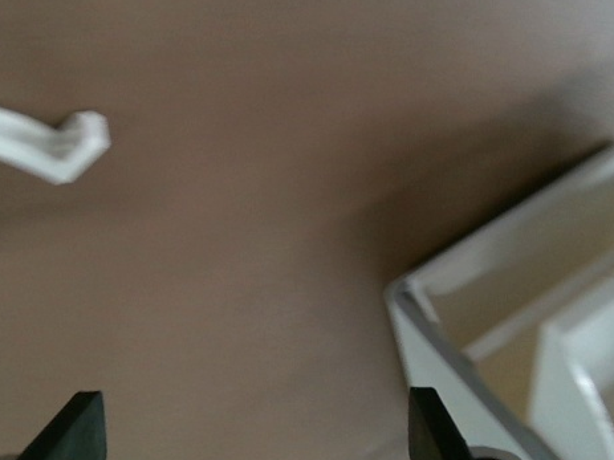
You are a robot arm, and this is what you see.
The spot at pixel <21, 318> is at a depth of 27.3 centimeters.
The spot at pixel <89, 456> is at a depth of 14.0 centimeters.
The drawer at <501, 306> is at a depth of 43.2 centimeters.
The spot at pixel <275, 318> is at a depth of 38.4 centimeters.
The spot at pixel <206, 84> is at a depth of 24.5 centimeters.
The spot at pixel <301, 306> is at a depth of 39.0 centimeters.
